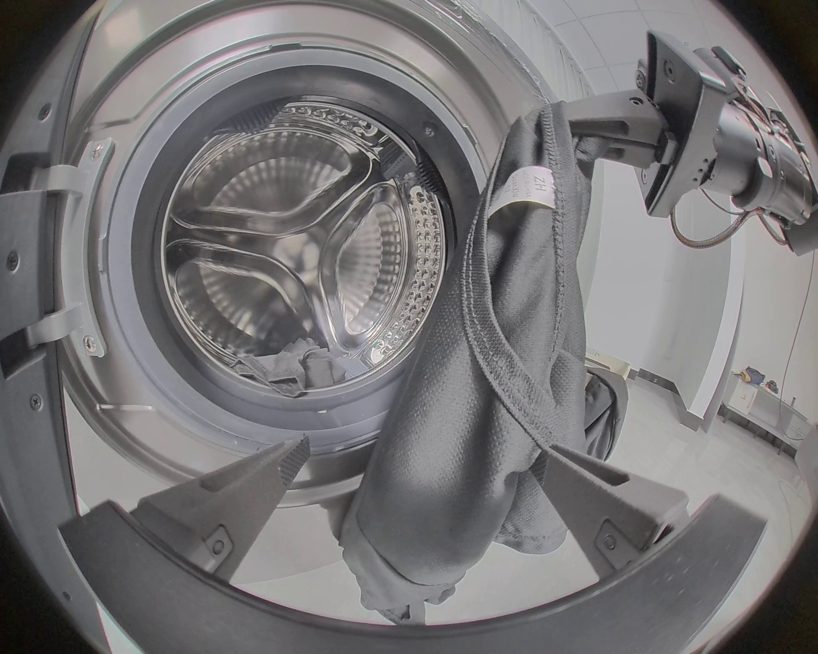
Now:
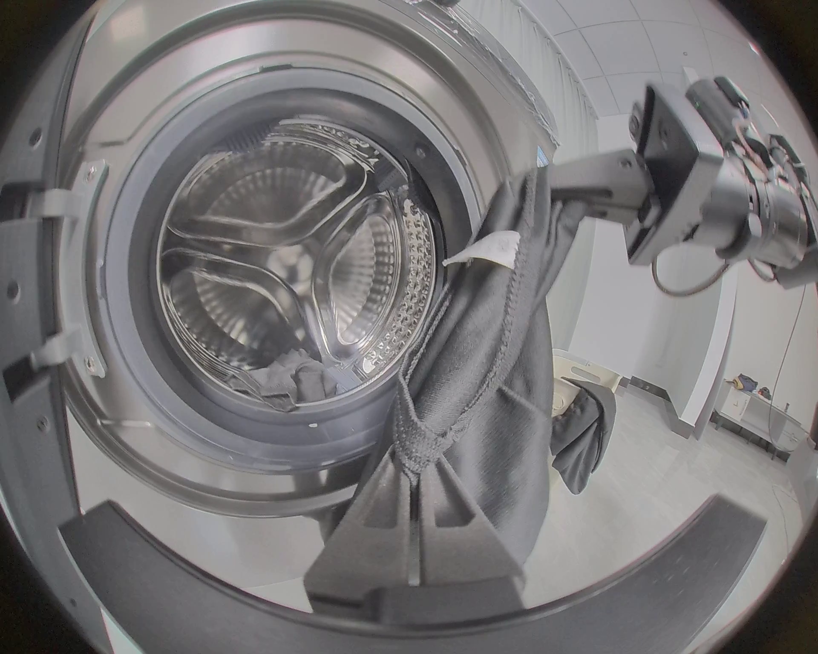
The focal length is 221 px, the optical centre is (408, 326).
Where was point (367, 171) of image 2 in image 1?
[372, 160]
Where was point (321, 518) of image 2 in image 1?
[329, 509]
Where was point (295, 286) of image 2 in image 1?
[302, 275]
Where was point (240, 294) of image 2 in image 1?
[246, 284]
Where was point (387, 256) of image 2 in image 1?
[394, 246]
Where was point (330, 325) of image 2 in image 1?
[338, 315]
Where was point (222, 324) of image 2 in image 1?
[229, 316]
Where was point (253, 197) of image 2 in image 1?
[258, 188]
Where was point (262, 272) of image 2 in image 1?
[268, 261]
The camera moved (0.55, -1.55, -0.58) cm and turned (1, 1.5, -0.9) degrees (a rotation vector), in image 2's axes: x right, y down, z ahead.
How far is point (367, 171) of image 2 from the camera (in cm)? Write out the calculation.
Match in image 1: (372, 160)
Lens distortion: too large to triangulate
Depth ~ 40.7 cm
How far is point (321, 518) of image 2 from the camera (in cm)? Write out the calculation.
Match in image 1: (329, 509)
Lens distortion: too large to triangulate
Depth ~ 19.5 cm
